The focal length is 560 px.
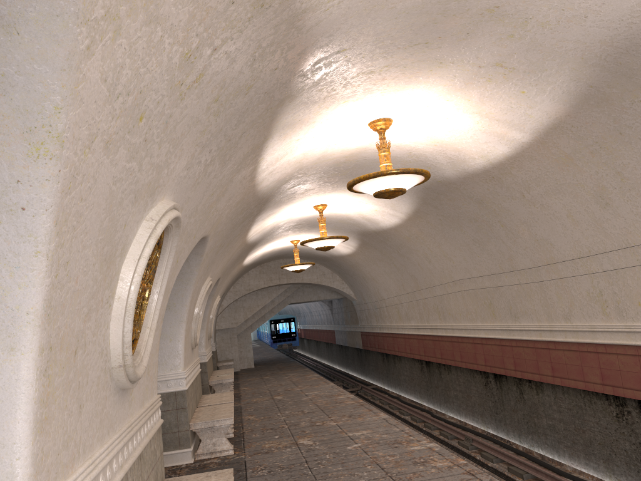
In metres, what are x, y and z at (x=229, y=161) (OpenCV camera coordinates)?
(-0.81, -0.70, 4.92)

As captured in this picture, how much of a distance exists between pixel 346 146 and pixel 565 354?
4.55 m

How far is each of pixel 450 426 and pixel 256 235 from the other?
18.8 feet

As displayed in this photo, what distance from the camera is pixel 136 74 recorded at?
6.91 ft

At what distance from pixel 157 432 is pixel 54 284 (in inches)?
126

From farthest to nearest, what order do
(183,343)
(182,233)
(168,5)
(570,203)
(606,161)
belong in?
(183,343)
(570,203)
(606,161)
(182,233)
(168,5)

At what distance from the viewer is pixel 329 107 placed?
570 centimetres

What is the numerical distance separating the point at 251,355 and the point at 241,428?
1307cm

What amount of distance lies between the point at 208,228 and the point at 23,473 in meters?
4.50

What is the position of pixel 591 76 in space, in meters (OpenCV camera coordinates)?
(2.48, -1.50, 5.09)

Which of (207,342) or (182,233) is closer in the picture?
(182,233)

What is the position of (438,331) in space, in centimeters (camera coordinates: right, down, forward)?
(285, 220, 1340)

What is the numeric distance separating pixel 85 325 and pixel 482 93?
15.7 ft

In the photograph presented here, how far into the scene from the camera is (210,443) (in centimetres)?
778

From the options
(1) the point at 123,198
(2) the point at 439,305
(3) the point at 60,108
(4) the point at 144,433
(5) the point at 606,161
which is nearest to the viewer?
(3) the point at 60,108

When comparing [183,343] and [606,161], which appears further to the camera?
[183,343]

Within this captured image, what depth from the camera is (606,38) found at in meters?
4.57

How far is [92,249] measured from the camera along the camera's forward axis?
2.40m

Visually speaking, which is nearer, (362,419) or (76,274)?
(76,274)

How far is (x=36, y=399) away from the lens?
6.41 ft

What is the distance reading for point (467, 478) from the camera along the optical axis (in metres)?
5.56

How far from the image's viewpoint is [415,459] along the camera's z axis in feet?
21.2

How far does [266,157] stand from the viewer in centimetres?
610
